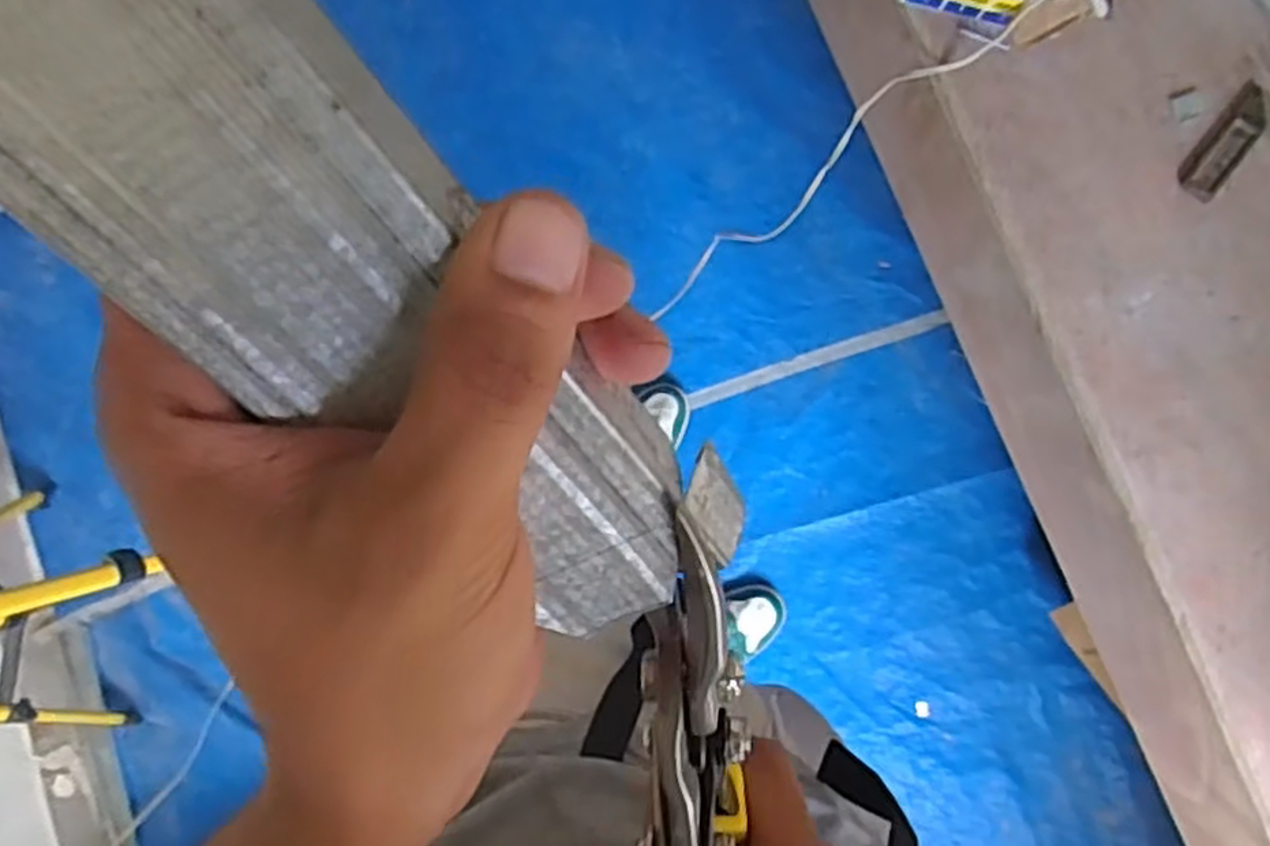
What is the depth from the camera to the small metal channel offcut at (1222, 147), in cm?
74.9
